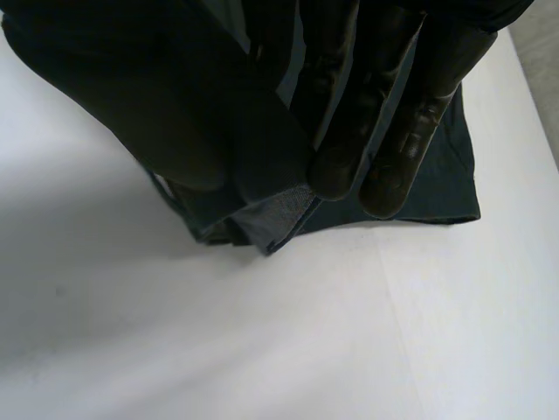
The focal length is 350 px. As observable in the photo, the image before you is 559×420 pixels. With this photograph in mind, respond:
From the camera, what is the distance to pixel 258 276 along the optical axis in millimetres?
219

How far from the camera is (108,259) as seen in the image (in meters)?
0.18

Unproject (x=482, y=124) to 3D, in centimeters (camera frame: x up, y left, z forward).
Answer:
(12.5, -31.3, 51.8)

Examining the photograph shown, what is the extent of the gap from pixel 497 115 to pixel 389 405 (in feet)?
1.65

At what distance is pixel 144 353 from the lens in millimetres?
173

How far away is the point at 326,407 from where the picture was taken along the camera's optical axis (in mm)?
220

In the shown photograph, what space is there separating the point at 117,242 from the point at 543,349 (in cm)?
50.9

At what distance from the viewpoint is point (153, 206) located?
0.20 meters

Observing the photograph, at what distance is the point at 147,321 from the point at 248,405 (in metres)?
0.07

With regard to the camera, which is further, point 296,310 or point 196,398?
point 296,310

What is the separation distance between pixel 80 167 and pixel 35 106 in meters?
0.04

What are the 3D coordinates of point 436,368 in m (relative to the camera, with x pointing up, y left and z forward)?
(-0.138, -0.136, 0.291)

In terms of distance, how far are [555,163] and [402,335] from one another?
55.1 centimetres

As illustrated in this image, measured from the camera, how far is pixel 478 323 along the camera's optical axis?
0.34 meters

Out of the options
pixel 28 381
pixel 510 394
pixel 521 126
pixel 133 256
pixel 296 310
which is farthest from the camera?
pixel 521 126

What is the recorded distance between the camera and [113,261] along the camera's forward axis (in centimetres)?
17.7

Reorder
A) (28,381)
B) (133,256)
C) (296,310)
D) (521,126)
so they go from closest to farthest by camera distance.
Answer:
(28,381)
(133,256)
(296,310)
(521,126)

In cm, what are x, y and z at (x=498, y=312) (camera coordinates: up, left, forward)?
(-11.6, -24.3, 37.4)

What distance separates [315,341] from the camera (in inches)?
9.04

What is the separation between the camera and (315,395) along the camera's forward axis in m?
0.22

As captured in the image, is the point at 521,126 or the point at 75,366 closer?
the point at 75,366

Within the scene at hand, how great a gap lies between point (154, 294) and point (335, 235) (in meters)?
0.14
